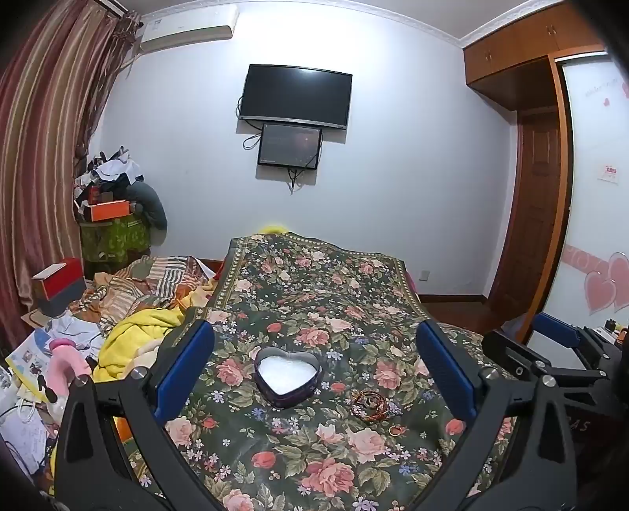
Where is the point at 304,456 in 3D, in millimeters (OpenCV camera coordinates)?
(-13, 240, 211)

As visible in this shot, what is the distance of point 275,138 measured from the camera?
4.713 ft

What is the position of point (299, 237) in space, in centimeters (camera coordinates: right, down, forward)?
(-7.1, -7.1, 105.7)

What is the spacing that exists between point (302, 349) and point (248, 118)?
1.51 meters

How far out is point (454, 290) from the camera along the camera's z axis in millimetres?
2007

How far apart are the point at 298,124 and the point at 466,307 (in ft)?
6.99

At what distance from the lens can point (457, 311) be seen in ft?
6.10

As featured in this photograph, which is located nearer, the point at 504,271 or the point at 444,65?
the point at 444,65

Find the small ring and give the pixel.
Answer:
(396, 431)

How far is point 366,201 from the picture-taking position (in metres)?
1.69

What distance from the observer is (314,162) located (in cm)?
150.8

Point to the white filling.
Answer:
(285,371)

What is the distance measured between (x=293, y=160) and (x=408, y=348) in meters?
1.37

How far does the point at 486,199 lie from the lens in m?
1.75

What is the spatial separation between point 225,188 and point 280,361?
1.49m

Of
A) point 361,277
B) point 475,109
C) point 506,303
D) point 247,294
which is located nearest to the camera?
point 247,294

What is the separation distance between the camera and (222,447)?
202mm

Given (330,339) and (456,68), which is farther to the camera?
(456,68)

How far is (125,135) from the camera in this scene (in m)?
1.32
